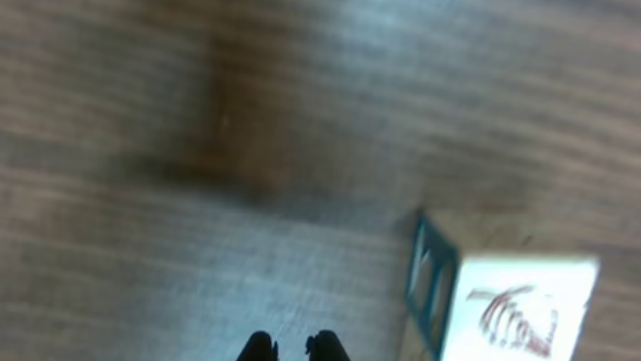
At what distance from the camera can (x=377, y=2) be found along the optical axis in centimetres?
11.0

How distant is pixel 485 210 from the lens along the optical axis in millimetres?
127

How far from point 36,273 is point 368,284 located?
0.310 ft

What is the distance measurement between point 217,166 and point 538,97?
0.09 m

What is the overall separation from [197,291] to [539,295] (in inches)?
3.43

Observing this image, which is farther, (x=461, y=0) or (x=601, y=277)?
(x=601, y=277)

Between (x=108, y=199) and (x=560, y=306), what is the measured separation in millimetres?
113

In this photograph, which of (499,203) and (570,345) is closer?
(570,345)

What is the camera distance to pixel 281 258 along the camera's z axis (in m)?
0.12

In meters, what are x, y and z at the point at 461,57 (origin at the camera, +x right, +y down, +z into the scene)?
(0.035, -0.031, 0.115)

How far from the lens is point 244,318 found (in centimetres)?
12.9

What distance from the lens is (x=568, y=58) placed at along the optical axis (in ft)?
0.39

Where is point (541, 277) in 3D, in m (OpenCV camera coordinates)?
(0.048, 0.021, 0.100)

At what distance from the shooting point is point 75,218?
0.12 meters

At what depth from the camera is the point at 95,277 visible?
0.12 meters

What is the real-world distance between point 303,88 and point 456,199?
0.169 feet

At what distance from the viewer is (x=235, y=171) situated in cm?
11.7

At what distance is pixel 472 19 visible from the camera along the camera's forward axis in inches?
4.45

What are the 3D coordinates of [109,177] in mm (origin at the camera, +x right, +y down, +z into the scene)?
(-56, -1, 114)

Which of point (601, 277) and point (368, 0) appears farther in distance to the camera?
point (601, 277)

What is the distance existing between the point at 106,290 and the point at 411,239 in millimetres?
88
